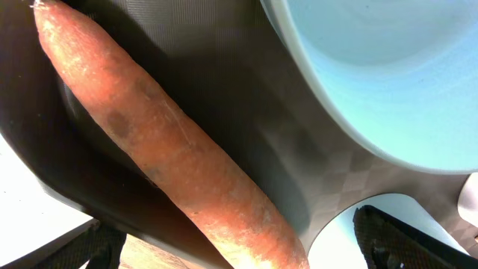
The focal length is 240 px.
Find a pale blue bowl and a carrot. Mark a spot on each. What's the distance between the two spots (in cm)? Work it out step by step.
Pale blue bowl: at (384, 52), depth ≈ 9.0 cm
Carrot: at (178, 156), depth ≈ 7.3 cm
Gap in the image plane ≈ 8.2 cm
Depth gap = 9.0 − 7.3 = 1.7 cm
Straight-line distance = √(gap in the image plane² + depth gap²) = √(8.2² + 1.7²) = 8.4 cm
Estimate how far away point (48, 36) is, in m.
0.061
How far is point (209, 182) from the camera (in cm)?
7.8
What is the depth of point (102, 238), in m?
0.080
